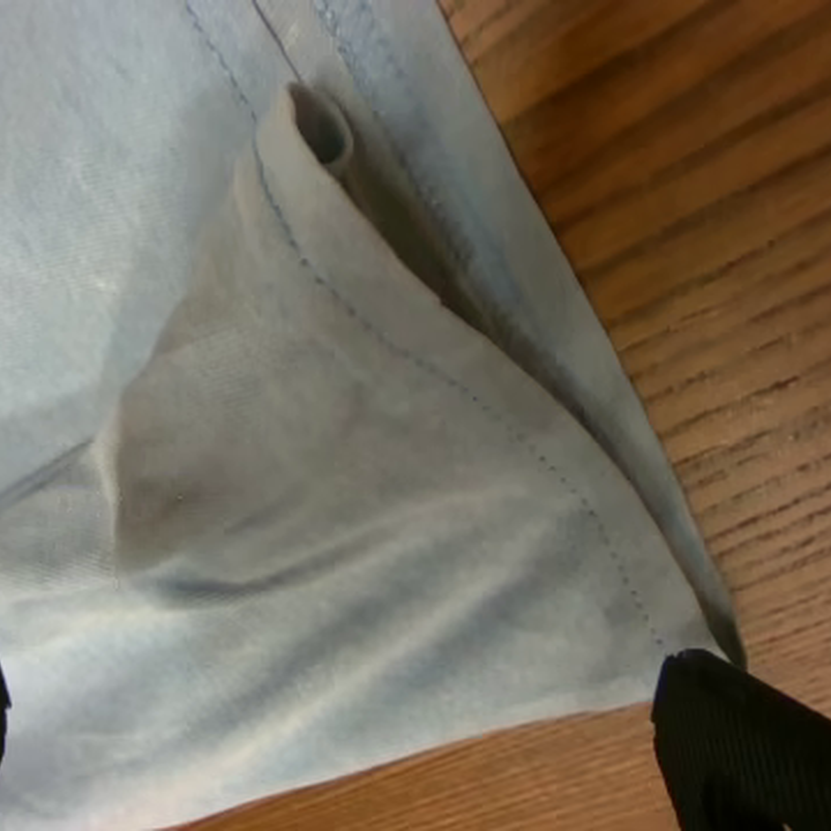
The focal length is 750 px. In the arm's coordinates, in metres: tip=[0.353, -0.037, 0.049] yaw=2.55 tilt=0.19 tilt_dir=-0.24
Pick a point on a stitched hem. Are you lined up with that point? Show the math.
Stitched hem: pixel (520, 439)
Spot straight below the gripper: (376, 481)
Gap right in the image ≈ 0.024 m
Gap up in the image ≈ 0.009 m
Image right, in the arm's axes = (cos(yaw), sin(yaw)) = (cos(2.55), sin(2.55)) = (-0.830, 0.558)
Image up, in the arm's axes = (-sin(yaw), cos(yaw)) = (-0.558, -0.830)
Move = gap right × image right + gap up × image up = 0.024 × (-0.830, 0.558) + 0.009 × (-0.558, -0.830) = (-0.025, 0.006) m
Goal = tip + move = (0.353, -0.037) + (-0.025, 0.006) = (0.328, -0.031) m
Length of the move = √((-0.025)² + 0.006²) = 0.026 m
Lined up (within 0.02 m)? 0.026 ≥ 0.02, so no
